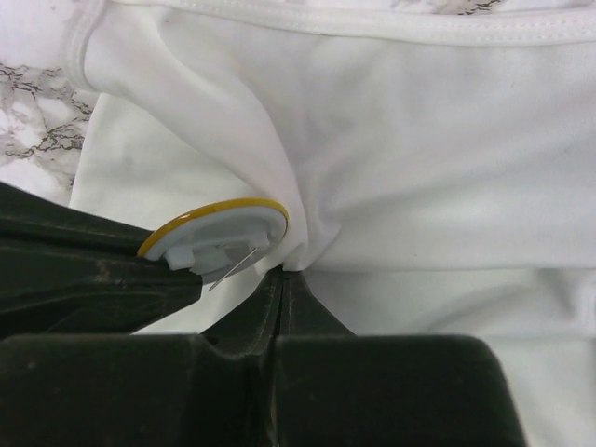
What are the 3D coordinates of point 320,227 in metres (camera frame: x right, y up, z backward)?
(0.007, -0.001, -0.134)

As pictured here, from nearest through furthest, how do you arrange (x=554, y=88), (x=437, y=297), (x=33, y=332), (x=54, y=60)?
(x=33, y=332) < (x=554, y=88) < (x=437, y=297) < (x=54, y=60)

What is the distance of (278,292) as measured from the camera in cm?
11.1

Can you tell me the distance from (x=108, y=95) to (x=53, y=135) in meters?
0.047

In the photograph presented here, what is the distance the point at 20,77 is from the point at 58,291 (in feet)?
0.568

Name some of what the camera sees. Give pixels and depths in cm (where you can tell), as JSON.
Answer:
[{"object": "brooch", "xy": [220, 235], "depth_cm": 9.5}, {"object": "thin wire pin", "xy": [234, 267]}]

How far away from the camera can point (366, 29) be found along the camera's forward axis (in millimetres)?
122

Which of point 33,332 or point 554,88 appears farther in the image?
point 554,88

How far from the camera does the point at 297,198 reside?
4.88 inches

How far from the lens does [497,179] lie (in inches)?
4.67

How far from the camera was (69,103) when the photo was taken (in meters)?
0.173

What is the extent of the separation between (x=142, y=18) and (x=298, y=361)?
13.7 cm

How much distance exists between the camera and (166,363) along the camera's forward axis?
33 mm

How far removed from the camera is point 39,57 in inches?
6.79

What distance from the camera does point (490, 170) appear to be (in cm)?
11.8

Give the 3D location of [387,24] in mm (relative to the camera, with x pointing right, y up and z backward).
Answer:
(29, 67, -120)

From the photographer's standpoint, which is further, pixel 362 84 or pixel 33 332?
pixel 362 84

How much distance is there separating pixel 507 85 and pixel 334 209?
0.068 meters
